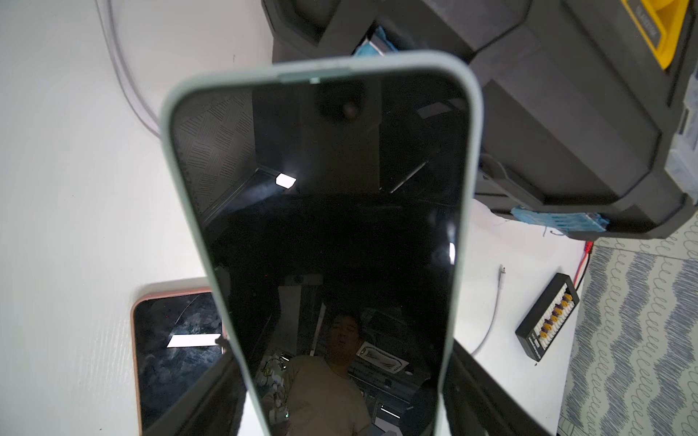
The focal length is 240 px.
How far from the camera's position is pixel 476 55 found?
121mm

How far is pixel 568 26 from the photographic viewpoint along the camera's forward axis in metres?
0.112

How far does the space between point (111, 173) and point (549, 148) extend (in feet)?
1.095

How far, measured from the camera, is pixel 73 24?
0.609 ft

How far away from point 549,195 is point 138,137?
1.200 ft

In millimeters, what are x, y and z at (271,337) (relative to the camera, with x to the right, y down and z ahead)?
(-27, 42, 86)

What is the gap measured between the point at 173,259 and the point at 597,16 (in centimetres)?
31.9

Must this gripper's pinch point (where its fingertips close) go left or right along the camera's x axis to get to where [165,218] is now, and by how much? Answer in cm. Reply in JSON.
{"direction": "left", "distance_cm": 16.1}

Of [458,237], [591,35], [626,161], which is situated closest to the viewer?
[458,237]

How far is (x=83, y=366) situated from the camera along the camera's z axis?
0.682 feet

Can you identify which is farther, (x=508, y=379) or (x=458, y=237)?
(x=508, y=379)

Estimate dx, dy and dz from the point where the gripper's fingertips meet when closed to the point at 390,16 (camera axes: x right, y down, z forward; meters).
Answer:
(0.022, -0.141, 0.026)

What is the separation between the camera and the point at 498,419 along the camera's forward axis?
60 millimetres

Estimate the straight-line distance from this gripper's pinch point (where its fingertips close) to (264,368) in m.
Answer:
0.030

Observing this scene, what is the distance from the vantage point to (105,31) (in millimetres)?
192

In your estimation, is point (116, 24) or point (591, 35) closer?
point (591, 35)

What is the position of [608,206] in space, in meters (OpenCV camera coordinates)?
(0.202, -0.004, 0.187)

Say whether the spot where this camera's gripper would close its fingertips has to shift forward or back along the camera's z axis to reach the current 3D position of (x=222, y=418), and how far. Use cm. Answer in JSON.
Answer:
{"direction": "back", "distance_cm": 1.8}

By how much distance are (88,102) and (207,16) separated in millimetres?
117

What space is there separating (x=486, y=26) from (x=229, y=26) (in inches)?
8.50

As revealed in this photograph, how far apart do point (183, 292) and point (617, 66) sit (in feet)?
1.110

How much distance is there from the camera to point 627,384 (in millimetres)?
445

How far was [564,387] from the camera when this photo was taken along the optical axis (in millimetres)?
525

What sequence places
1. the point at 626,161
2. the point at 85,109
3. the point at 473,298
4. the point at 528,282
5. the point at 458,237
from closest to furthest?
the point at 458,237, the point at 626,161, the point at 85,109, the point at 473,298, the point at 528,282

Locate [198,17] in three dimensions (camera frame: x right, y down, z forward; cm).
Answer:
(-12.8, -15.9, 21.2)

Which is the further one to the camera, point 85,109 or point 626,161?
point 85,109

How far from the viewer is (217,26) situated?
0.217 meters
